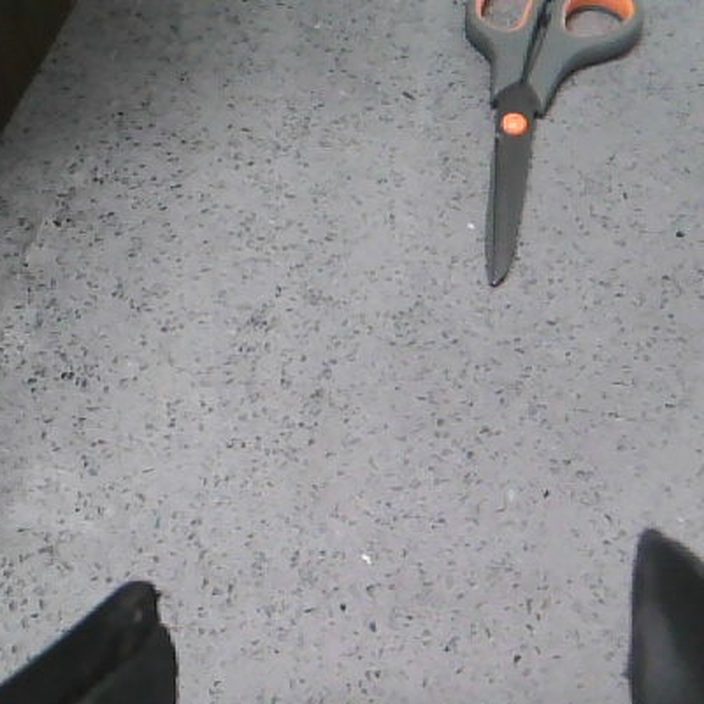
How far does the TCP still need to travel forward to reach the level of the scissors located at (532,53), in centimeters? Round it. 31
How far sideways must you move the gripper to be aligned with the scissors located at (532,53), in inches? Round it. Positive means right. 2
